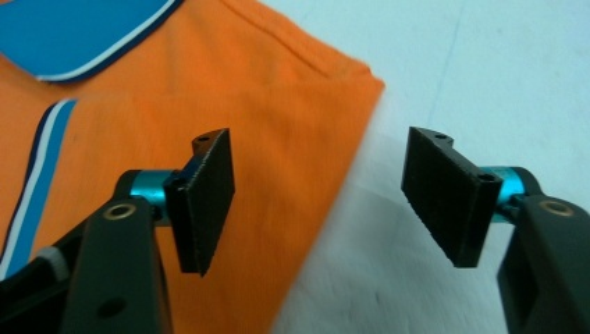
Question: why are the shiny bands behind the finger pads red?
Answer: They're teal, not red

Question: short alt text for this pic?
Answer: Orange and blue fabric on a white surface

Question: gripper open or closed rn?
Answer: It's open, with a wide gap between the fingers.

Question: The spot at pixel [237, 317] or the spot at pixel [459, 181]: which one is farther away from the camera?
Answer: the spot at pixel [237, 317]

Question: For my depth test, please say which of the spot at pixel [469, 169] and the spot at pixel [251, 27] is the farther object.
Answer: the spot at pixel [251, 27]

Question: Could you estimate how far the shirt at pixel [278, 131] is from the camera? No need to be exact. Don't use digits.
Answer: one hundred twenty-five millimetres

Question: Guess how far the spot at pixel [526, 16] is from the lens. No need to be exact. Don't use digits.
Answer: one hundred forty-four millimetres

